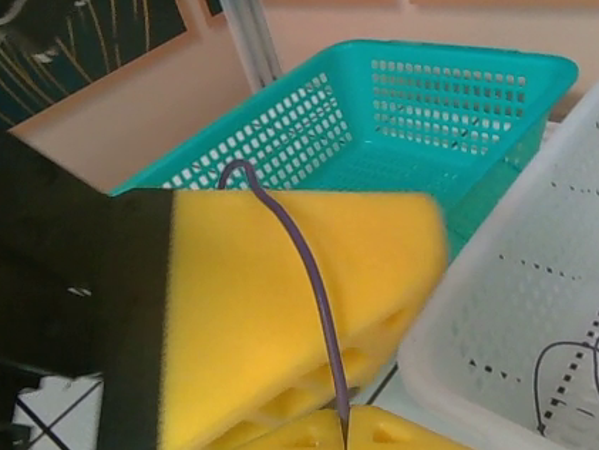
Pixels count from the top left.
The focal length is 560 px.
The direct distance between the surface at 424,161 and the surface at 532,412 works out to 11.4 in.
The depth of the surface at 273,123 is 21.2 in.
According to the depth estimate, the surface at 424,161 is 21.7 in from the camera.
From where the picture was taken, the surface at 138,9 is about 27.9 in away.
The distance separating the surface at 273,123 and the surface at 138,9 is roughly 11.7 in.
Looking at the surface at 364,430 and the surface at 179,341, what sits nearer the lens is the surface at 364,430.
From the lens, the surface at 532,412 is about 12.6 in away.
